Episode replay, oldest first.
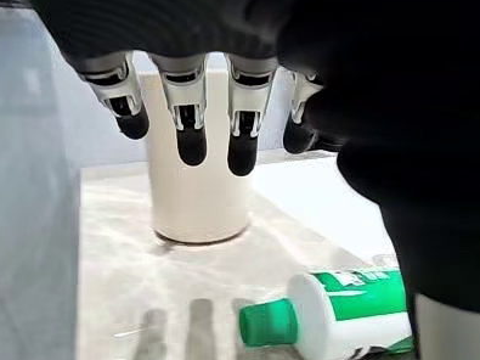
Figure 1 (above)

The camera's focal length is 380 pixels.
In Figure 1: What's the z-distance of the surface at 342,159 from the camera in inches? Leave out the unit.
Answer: 2.9
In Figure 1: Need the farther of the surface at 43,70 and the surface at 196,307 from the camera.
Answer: surface at 43,70
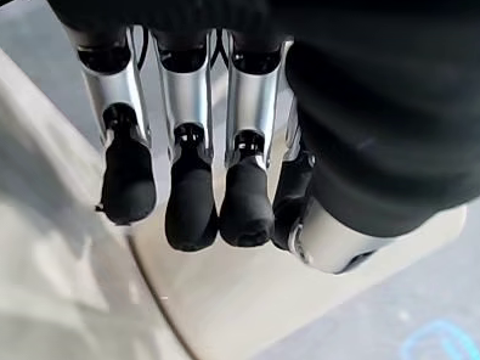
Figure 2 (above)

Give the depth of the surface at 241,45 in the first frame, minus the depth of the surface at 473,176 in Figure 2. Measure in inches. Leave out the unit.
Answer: 1.0
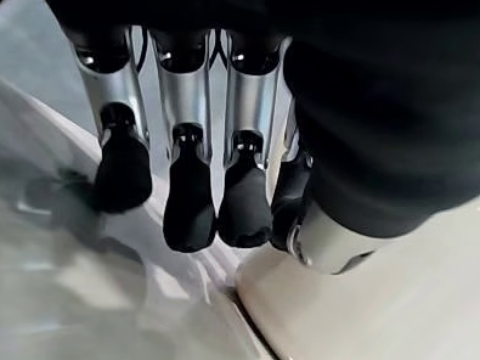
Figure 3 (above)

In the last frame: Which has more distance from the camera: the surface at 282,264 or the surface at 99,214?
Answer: surface at 282,264
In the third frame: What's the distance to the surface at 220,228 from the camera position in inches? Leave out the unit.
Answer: 5.0
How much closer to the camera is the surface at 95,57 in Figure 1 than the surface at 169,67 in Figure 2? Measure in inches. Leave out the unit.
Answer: 1.2
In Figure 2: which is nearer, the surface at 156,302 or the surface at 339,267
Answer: surface at 339,267
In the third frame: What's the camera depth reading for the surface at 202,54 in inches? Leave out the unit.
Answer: 4.8
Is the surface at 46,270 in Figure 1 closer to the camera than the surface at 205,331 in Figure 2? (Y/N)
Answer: N
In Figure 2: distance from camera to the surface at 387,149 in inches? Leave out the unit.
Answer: 2.6
